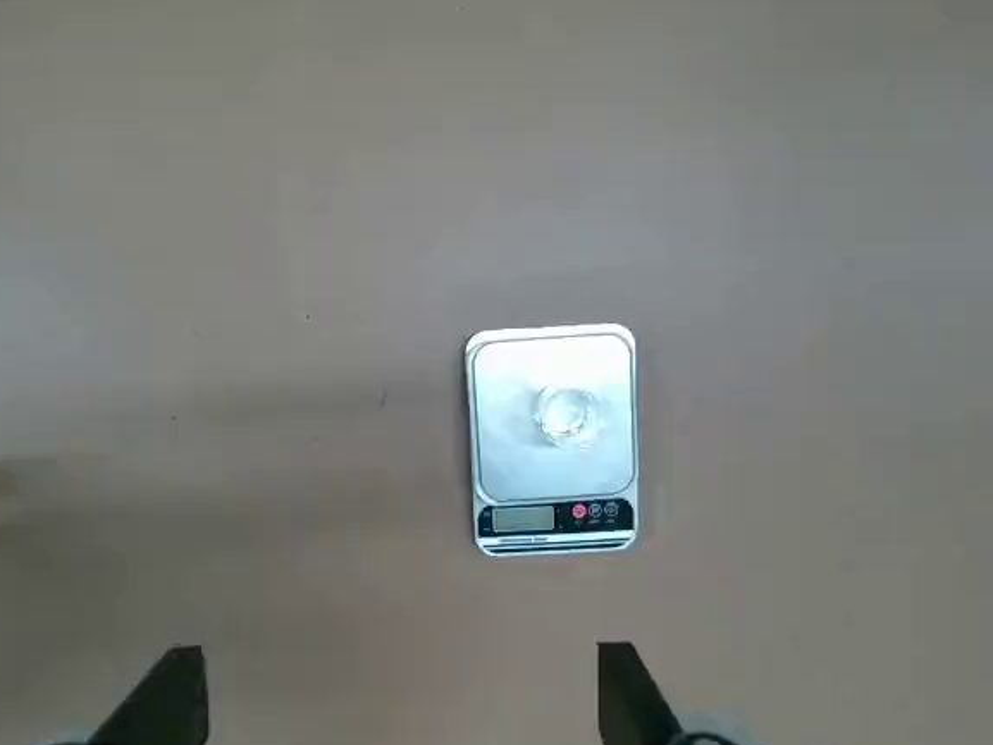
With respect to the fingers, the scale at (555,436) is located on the right.
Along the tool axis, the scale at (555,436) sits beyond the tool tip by 0.418 meters.
